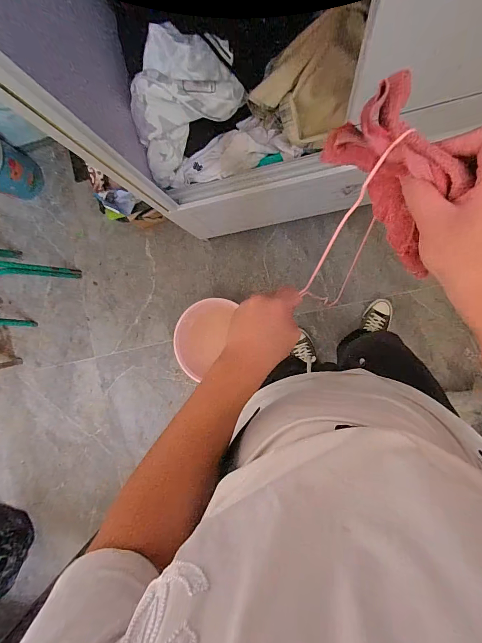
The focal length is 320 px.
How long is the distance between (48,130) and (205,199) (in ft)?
1.719

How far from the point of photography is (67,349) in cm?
153.9

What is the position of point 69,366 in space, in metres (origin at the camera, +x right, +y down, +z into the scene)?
(-0.818, 0.216, 1.544)

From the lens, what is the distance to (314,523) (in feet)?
0.748

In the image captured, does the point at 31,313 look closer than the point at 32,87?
No

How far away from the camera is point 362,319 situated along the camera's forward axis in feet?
4.282

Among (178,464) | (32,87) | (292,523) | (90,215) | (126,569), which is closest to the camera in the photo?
(292,523)

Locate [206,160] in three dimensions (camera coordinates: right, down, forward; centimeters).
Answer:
(-9.9, -45.8, 92.1)

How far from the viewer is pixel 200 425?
0.385 m

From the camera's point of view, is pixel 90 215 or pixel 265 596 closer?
pixel 265 596

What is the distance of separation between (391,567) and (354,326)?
3.970ft

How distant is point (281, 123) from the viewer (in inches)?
33.46

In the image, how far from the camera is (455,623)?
0.511 ft

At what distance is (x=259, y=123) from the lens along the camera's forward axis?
35.00 inches

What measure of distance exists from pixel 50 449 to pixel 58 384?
0.324 m

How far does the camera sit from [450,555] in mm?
186

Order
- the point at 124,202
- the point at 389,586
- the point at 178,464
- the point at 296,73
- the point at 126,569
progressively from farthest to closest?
the point at 124,202 > the point at 296,73 > the point at 178,464 > the point at 126,569 > the point at 389,586

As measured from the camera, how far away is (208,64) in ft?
2.599

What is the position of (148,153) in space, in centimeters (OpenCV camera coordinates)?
(-24.8, -45.0, 86.8)

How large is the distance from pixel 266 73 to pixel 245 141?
165 mm

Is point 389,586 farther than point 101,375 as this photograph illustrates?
No

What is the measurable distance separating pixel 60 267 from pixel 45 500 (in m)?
1.127

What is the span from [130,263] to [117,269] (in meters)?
0.069
